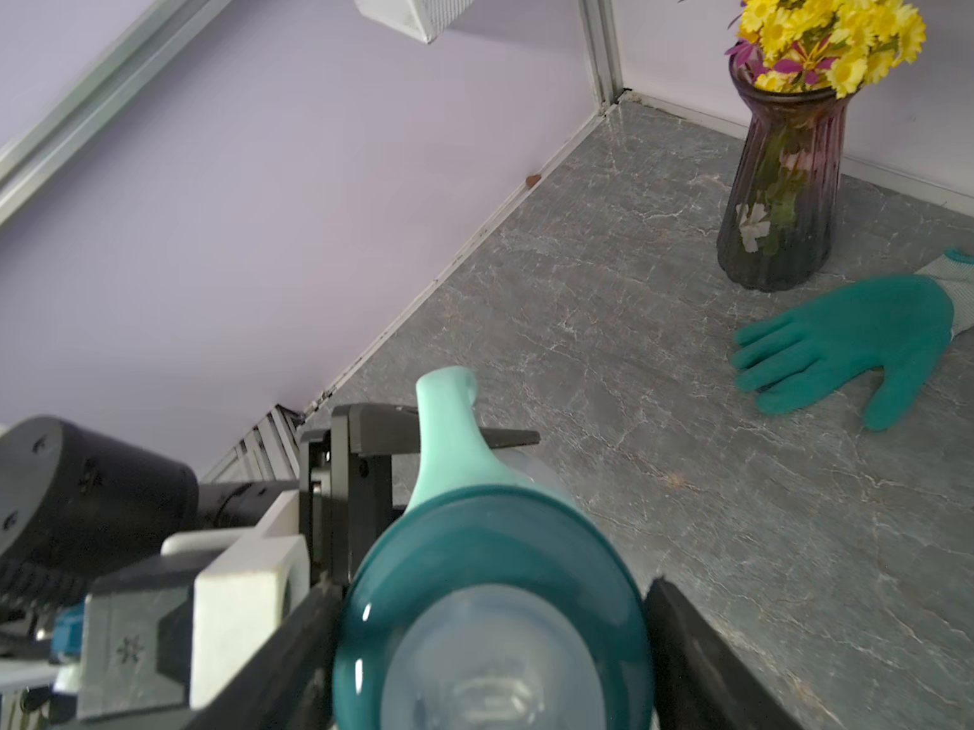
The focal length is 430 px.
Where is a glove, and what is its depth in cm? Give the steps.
Position in the image: (888, 323)
Edge pixels: (860, 282), (909, 405)
Size in the image = sqrt((909 - 860)^2 + (405 - 282)^2) = 132 px
True size ≈ 11.5 cm
Depth = focal length * true size / size in the image = 430 * 11.5 / 132 = 37.5 cm
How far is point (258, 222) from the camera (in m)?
0.514
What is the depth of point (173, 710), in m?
0.118
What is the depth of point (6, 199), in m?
0.369
